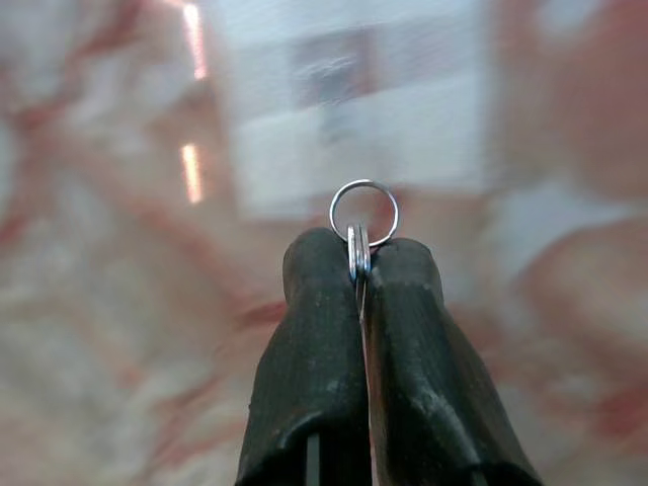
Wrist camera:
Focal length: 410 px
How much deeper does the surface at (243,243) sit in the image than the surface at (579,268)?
4.3 centimeters
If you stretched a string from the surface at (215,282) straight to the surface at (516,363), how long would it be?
14.2 centimeters
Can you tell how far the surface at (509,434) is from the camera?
6.0 centimeters
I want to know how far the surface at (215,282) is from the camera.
20.5 centimeters
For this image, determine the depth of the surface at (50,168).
21.2 centimeters
